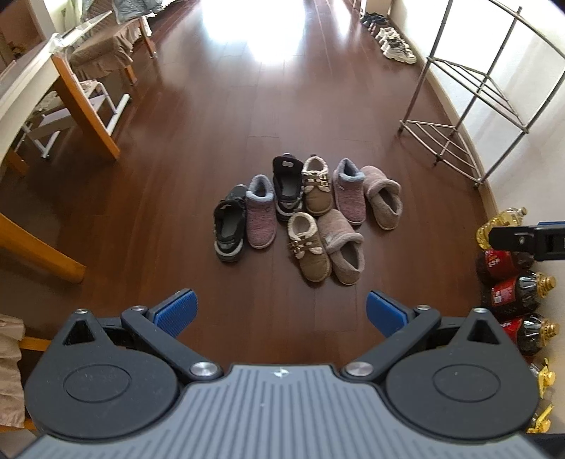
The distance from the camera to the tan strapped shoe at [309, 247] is 83.0 centimetres.
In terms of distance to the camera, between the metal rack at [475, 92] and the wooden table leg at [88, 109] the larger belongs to the wooden table leg.
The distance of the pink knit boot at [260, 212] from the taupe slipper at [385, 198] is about 47.0 centimetres.
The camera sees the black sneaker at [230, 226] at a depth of 85.8 centimetres.
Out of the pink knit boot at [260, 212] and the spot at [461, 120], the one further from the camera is the spot at [461, 120].
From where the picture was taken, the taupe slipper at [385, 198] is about 93.3 centimetres away.
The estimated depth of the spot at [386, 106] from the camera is 126.0 centimetres.
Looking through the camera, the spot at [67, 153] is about 115.8 centimetres away.
